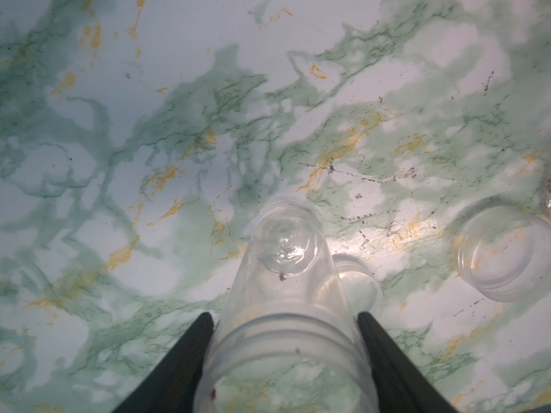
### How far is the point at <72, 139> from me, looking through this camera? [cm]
roughly 16.1 centimetres

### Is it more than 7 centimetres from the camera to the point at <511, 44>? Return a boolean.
true

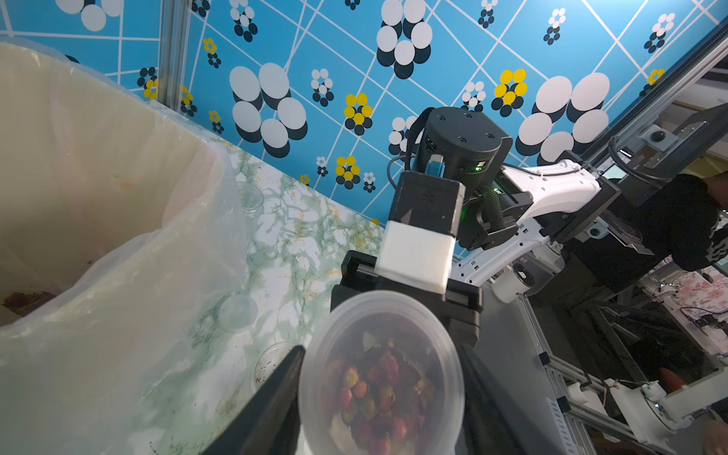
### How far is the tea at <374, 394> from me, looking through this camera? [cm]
roughly 8.0 centimetres

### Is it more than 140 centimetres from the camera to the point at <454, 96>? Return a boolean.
false

